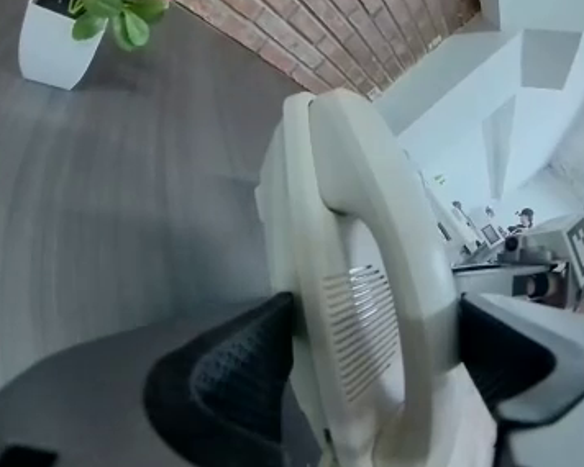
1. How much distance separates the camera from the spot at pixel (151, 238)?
~0.19m
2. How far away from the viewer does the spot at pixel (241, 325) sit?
~0.09m
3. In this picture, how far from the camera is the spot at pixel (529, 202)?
~3.54m
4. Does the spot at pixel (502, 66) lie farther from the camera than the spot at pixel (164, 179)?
Yes
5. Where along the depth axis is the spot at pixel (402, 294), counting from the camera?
~0.09m
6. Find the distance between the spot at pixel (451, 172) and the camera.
~1.76m
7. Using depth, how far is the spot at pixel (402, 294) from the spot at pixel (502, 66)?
~1.03m
